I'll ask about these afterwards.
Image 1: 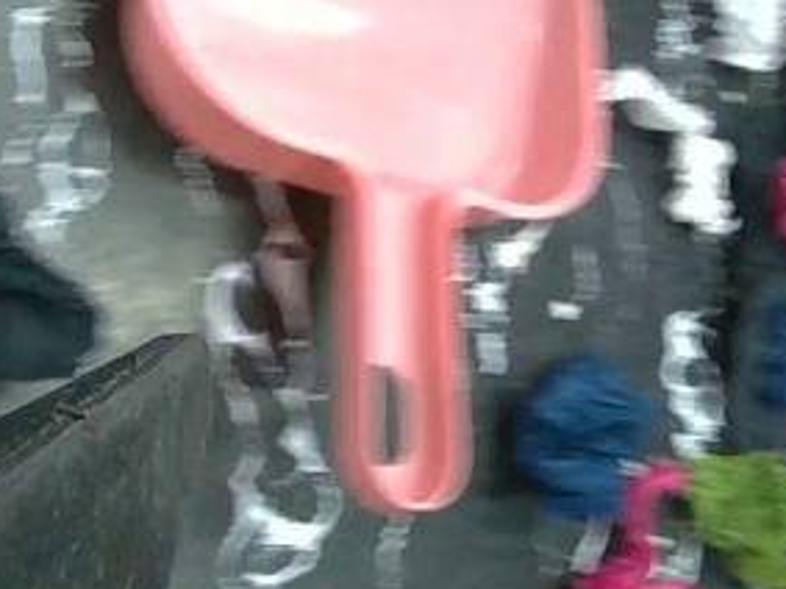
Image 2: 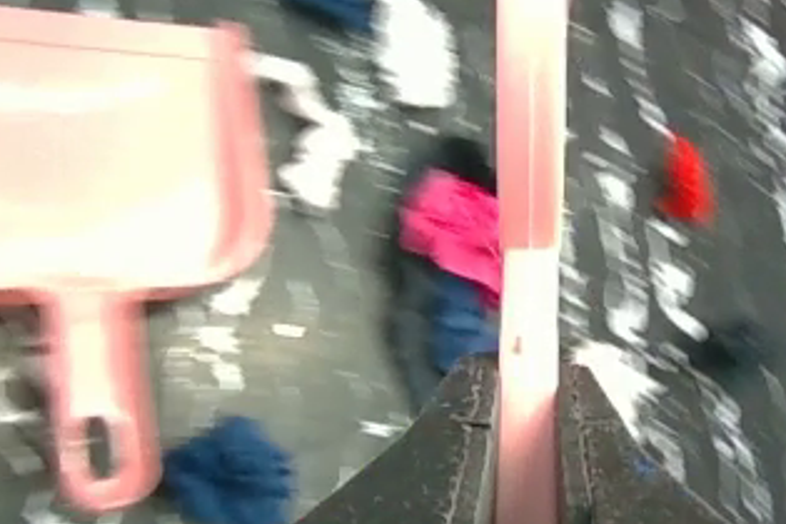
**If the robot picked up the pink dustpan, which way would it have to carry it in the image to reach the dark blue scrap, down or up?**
Down

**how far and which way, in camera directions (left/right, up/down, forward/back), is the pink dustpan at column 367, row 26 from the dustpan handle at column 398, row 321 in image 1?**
1.5 cm to the left, 7.8 cm up, 4.8 cm forward

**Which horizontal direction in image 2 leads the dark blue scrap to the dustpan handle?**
Left

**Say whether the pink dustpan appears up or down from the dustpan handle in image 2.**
Up

